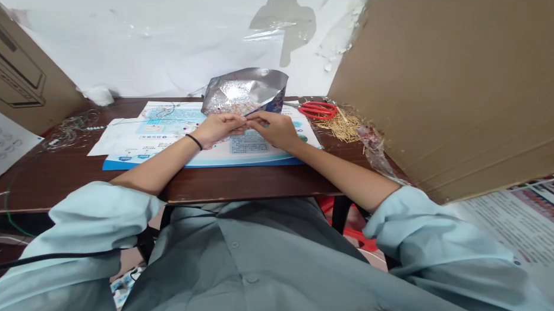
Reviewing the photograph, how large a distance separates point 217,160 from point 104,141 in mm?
253

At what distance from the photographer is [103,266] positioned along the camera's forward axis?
0.678ft

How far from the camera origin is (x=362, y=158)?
0.411 metres

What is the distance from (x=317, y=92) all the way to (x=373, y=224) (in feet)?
1.534

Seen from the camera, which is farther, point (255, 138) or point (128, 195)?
point (255, 138)

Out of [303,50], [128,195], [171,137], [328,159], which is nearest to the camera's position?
[128,195]

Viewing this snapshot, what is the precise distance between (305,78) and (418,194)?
1.436 feet

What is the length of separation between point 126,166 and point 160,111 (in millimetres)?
214

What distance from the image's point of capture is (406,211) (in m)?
0.284

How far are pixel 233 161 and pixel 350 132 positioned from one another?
29.1 centimetres

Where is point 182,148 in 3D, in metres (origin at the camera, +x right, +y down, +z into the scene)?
(-0.163, -0.016, 0.313)

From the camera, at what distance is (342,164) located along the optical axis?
0.332 m

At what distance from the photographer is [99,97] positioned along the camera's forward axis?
42.6 cm

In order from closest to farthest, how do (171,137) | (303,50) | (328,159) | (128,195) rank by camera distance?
(128,195), (328,159), (171,137), (303,50)

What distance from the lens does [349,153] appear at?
418 millimetres

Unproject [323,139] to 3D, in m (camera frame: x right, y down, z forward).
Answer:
(0.105, -0.052, 0.443)

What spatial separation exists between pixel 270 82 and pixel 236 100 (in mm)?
112

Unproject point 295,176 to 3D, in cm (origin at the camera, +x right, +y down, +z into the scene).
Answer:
(3.3, 5.0, 36.2)

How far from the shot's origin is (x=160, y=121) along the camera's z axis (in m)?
0.423

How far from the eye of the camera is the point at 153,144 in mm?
375

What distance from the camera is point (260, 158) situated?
1.222 feet

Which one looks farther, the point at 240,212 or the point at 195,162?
the point at 240,212

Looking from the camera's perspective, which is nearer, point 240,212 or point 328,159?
point 328,159
